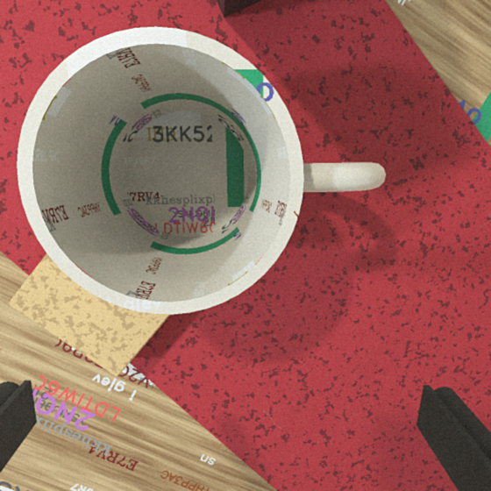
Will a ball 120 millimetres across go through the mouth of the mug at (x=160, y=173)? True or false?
False

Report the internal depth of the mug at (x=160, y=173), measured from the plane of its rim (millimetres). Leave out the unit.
85

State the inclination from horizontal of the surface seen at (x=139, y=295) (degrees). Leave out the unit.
88

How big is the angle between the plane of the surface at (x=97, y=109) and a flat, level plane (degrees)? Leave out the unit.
88

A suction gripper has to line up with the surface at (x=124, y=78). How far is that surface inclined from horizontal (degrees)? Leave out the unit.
89

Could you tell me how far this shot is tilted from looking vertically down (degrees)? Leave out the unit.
13

